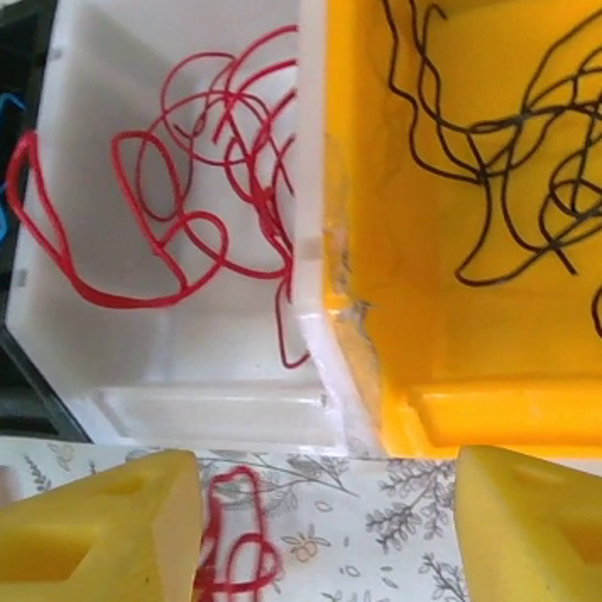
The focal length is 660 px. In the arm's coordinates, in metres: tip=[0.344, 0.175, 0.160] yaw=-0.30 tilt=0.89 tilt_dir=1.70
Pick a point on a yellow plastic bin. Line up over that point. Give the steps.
Yellow plastic bin: at (569, 415)
Spot straight below the gripper: (528, 467)
Offset right in the picture ≈ 0.020 m
Offset up in the picture ≈ 0.013 m
Picture right, in the arm's axes = (cos(yaw), sin(yaw)) = (cos(-0.30), sin(-0.30)) = (0.955, -0.296)
Picture up, in the arm's axes = (-sin(yaw), cos(yaw)) = (0.296, 0.955)
Move = offset right × picture right + offset up × picture up = 0.020 × (0.955, -0.296) + 0.013 × (0.296, 0.955) = (0.023, 0.006) m
Goal = tip + move = (0.344, 0.175) + (0.023, 0.006) = (0.367, 0.181) m
Distance to move = √(0.023² + 0.006²) = 0.024 m
Lined up before moving (within 0.02 m)? 0.024 ≥ 0.02, so no
